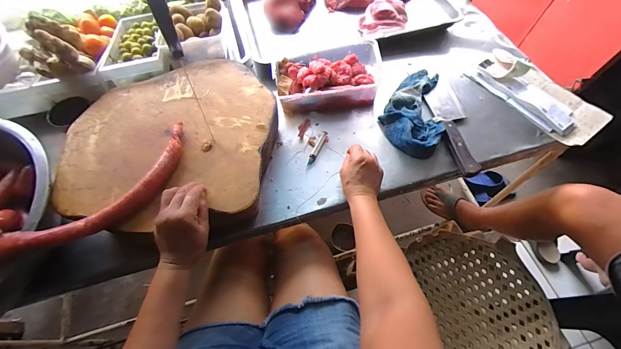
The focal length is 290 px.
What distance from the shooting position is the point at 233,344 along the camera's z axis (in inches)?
19.17

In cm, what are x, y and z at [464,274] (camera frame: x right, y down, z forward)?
(40.5, 26.2, 76.5)

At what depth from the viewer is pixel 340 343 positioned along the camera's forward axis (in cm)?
46.6

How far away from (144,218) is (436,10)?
0.895 meters

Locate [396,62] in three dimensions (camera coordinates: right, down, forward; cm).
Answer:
(22.4, -29.1, 76.2)

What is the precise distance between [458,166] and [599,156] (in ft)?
4.365

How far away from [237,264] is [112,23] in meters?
0.745

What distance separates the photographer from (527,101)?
67.1 centimetres

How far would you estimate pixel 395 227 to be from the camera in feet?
4.508

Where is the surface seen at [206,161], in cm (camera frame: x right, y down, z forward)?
(-19.2, -2.4, 53.9)

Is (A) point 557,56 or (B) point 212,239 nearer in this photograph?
(B) point 212,239

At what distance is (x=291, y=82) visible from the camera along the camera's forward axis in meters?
0.674

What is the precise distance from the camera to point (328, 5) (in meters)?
0.881

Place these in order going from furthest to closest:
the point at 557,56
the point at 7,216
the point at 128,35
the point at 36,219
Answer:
the point at 557,56 → the point at 128,35 → the point at 7,216 → the point at 36,219

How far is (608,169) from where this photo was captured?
136.4 cm

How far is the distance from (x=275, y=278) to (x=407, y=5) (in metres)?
0.846

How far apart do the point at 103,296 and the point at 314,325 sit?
1.143 m

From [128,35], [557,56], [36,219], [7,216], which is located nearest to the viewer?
[36,219]

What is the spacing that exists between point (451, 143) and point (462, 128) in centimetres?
6.9

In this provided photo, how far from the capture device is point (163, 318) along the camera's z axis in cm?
42.3

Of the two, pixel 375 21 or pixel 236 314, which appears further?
pixel 375 21

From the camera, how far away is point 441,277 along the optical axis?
76.3 centimetres

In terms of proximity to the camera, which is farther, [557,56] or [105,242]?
[557,56]
